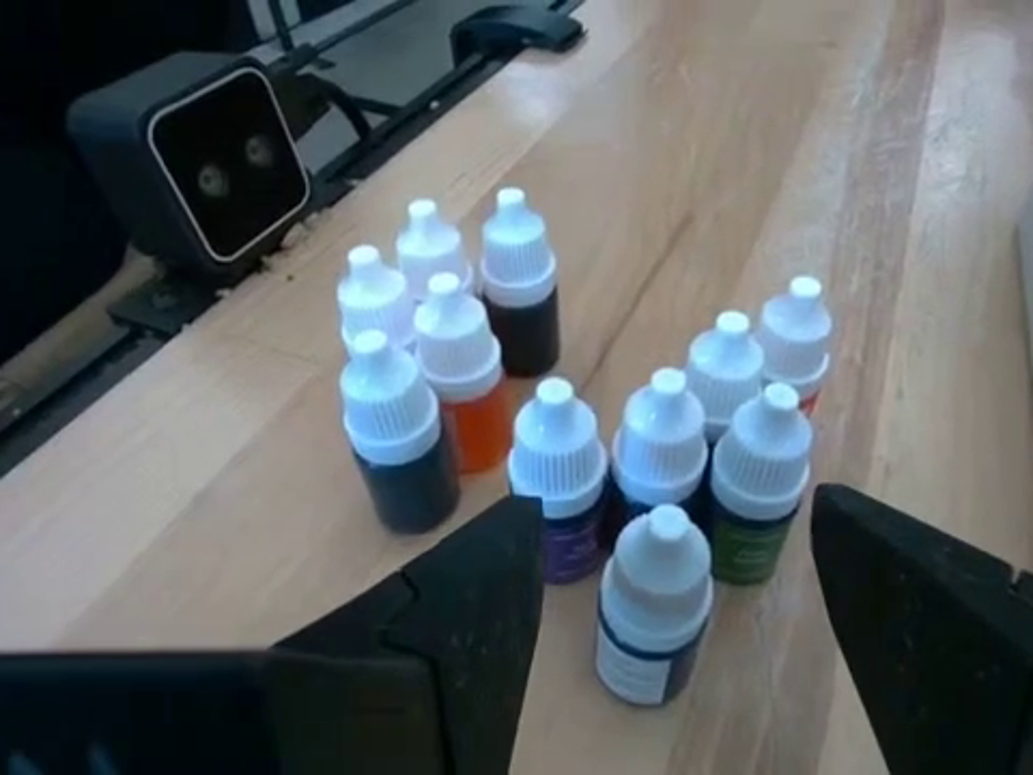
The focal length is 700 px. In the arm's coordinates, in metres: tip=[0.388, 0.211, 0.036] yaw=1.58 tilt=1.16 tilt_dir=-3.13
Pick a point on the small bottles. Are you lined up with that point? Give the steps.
Small bottles: at (567, 440)
Going straight down, the gripper lands at: (668, 627)
Offset right in the picture ≈ -0.018 m
Offset up in the picture ≈ 0.011 m
Picture right, in the arm's axes = (cos(yaw), sin(yaw)) = (cos(1.58), sin(1.58)) = (-0.009, 1.000)
Picture up, in the arm's axes = (-sin(yaw), cos(yaw)) = (-1.000, -0.009)
Move = offset right · picture right + offset up · picture up = -0.018 · (-0.009, 1.000) + 0.011 · (-1.000, -0.009) = (-0.011, -0.018) m
Goal = tip + move = (0.388, 0.211) + (-0.011, -0.018) = (0.377, 0.193) m
Length of the move = √((-0.011)² + (-0.018)²) = 0.021 m
Lined up (within 0.02 m)? 0.021 ≥ 0.02, so no
